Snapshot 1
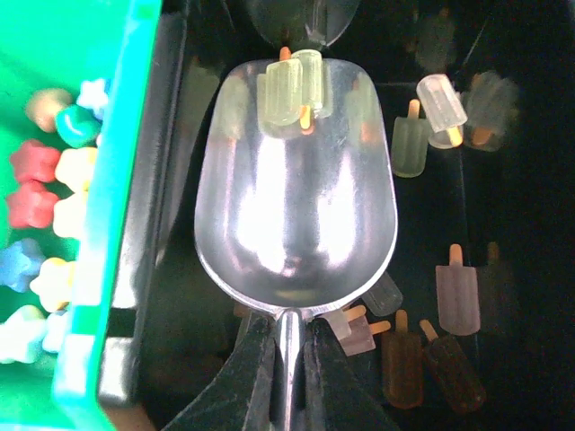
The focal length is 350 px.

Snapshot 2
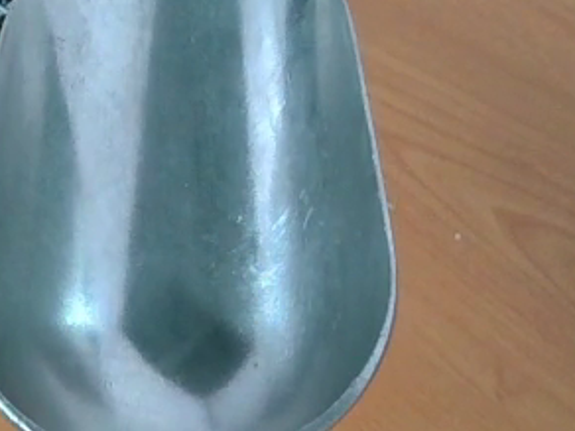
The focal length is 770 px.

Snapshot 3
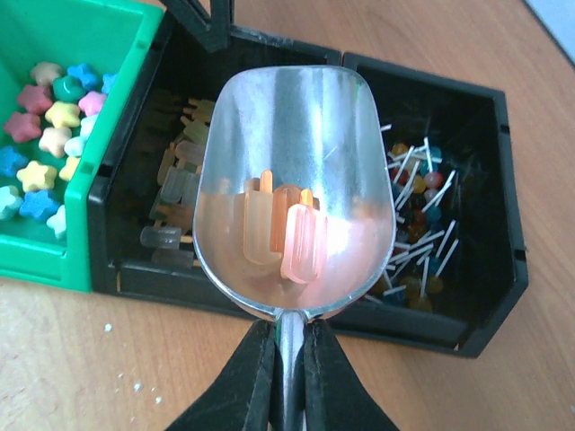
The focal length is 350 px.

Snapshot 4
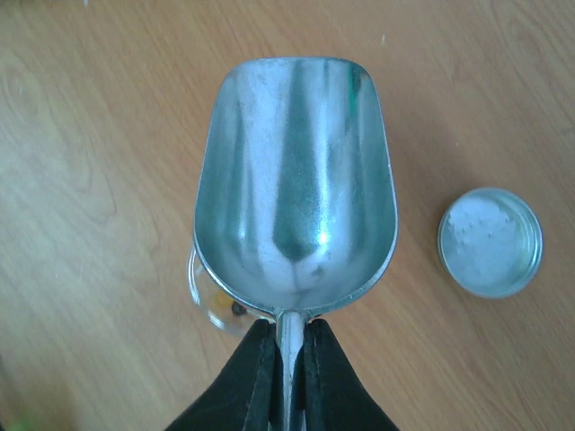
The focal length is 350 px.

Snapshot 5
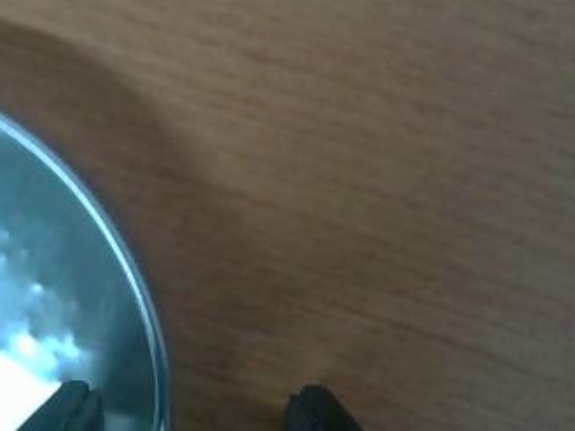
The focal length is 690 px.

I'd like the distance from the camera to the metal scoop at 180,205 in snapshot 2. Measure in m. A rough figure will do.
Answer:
0.12 meters
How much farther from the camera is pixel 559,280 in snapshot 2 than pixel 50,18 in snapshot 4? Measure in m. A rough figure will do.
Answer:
0.12 meters
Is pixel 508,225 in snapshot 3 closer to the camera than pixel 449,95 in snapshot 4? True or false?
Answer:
true
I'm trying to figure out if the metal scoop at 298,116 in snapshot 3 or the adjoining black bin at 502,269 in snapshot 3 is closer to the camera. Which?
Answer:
the metal scoop
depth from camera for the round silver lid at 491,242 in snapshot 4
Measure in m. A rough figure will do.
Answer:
0.29 meters
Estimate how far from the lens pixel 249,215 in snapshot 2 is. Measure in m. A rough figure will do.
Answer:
0.12 meters
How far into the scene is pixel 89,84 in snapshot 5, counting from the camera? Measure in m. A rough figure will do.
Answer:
0.09 meters
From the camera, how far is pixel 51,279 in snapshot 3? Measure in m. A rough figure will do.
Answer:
0.21 meters
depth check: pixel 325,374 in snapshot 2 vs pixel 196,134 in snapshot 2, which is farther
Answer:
pixel 196,134 in snapshot 2
